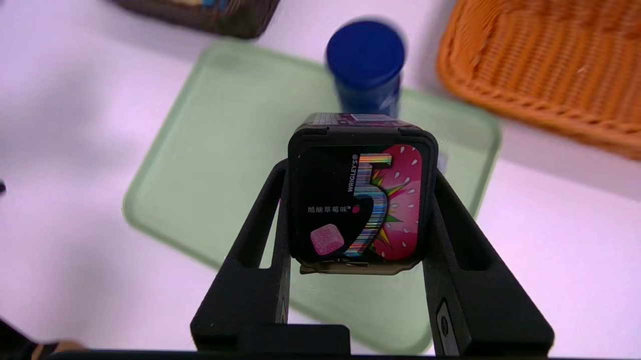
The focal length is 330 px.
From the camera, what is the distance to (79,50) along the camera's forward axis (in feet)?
1.608

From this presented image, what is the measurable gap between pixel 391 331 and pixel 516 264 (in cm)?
13.5

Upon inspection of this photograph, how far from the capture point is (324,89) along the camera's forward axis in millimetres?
392

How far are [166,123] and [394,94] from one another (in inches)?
12.66

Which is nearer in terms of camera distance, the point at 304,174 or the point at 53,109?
the point at 304,174

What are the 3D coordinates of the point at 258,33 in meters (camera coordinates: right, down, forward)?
(-0.084, -0.195, 0.423)

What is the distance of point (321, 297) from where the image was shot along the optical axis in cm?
33.2

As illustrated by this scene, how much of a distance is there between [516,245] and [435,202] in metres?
0.257

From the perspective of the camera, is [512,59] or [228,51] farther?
[228,51]

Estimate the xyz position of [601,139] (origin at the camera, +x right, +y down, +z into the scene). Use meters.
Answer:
(0.216, -0.033, 0.250)

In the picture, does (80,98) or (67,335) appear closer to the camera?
(67,335)

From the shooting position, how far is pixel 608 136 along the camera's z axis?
24.4 centimetres

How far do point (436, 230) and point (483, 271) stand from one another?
0.062ft

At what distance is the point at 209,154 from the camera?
0.400m

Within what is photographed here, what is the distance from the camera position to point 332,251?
10.5cm

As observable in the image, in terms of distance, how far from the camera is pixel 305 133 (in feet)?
0.320

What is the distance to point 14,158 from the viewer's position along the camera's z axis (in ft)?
1.503

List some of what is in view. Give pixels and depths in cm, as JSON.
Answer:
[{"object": "green tray", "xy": [220, 150], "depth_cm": 39.8}, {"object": "small dark box", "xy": [362, 197], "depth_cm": 10.0}, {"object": "blue cap", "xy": [365, 64], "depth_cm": 19.3}]
